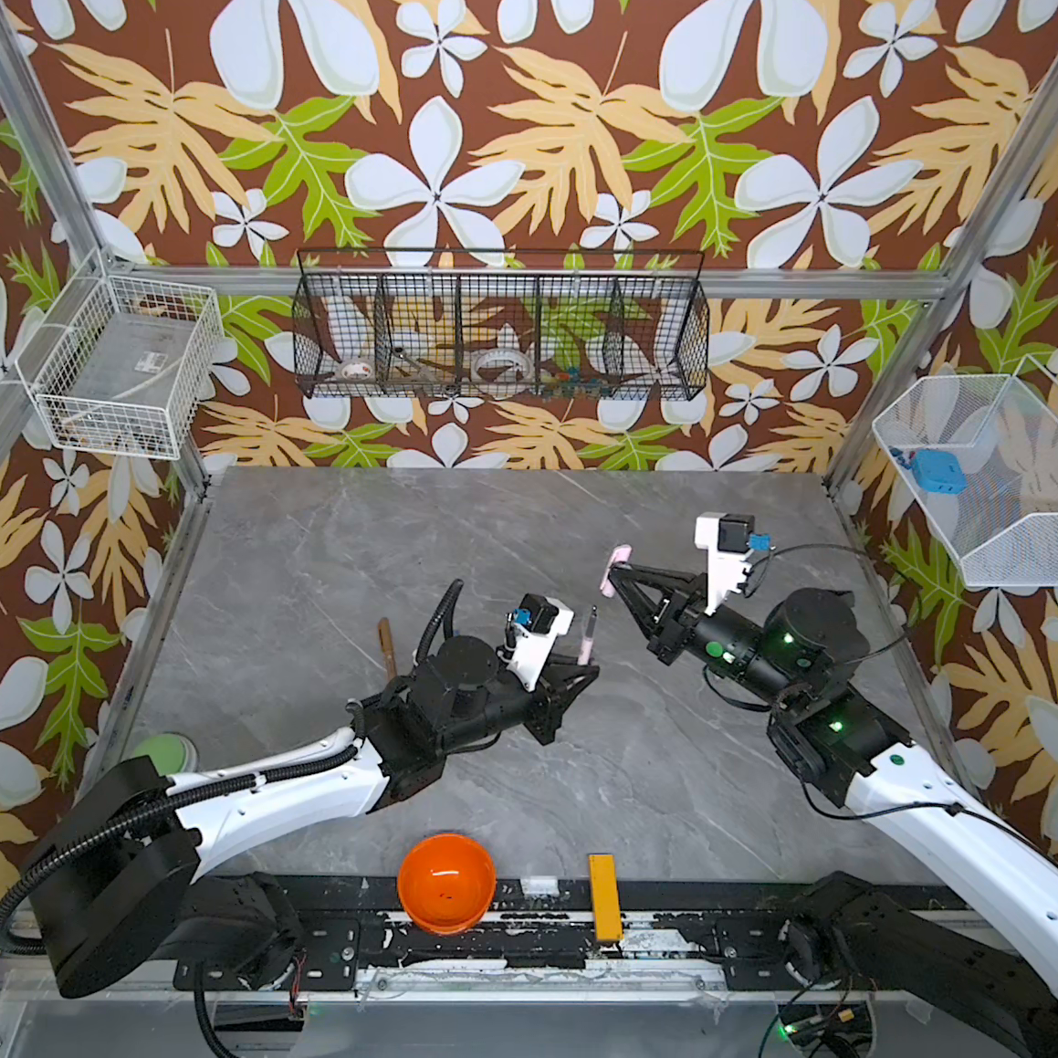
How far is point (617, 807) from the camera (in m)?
0.861
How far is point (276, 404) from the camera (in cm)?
114.6
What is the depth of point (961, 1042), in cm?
71.7
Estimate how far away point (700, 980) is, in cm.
73.8
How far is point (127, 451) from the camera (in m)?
0.835
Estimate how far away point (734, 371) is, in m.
1.091
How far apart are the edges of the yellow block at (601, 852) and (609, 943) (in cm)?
9.4
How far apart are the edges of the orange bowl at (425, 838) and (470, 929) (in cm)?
10.9
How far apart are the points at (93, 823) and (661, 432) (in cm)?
102.1
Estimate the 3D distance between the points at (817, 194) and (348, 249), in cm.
62.8
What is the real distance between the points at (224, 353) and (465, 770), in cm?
75.2
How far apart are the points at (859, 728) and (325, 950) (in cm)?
60.9
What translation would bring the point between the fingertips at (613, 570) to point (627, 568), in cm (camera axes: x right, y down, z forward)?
1.3, -0.3, -0.5
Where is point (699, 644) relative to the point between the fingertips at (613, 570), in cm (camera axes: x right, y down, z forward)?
6.8, 6.6, -6.3
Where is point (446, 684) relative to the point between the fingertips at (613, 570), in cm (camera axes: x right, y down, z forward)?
-16.6, 9.4, -11.0
